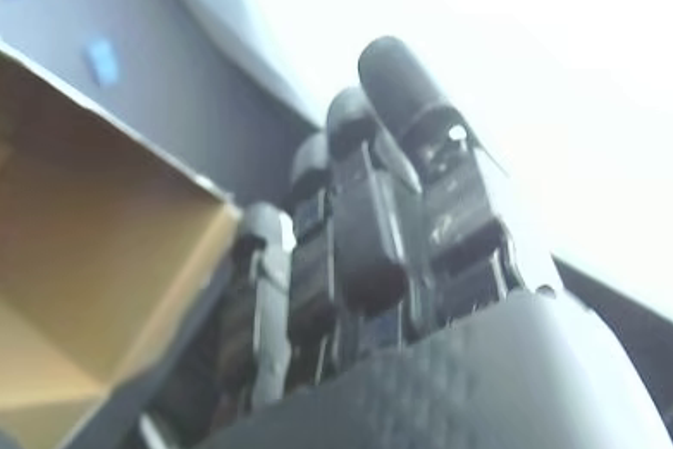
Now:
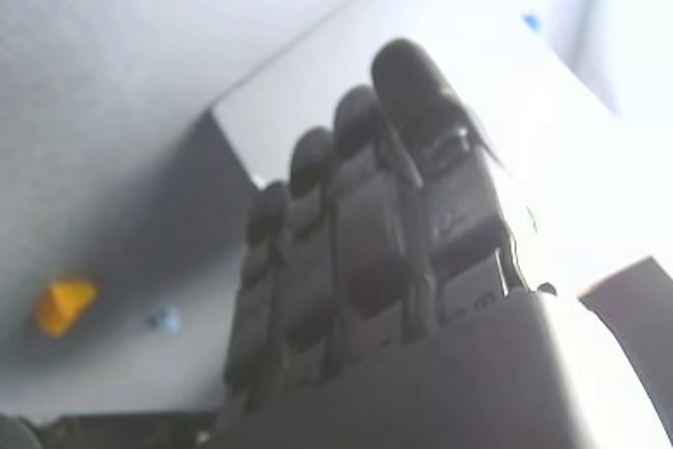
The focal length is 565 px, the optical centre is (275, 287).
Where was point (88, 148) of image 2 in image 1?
out of view
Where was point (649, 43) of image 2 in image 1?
out of view
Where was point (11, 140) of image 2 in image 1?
out of view
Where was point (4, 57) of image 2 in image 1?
out of view
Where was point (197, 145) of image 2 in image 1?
out of view
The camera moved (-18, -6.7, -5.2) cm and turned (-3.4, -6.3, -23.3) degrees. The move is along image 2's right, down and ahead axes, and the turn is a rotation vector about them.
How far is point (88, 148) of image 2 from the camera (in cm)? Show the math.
In image 1: out of view, so can't triangulate
Estimated depth: about 28.4 cm
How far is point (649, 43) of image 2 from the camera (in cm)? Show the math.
In image 1: out of view, so can't triangulate
Estimated depth: about 37.1 cm
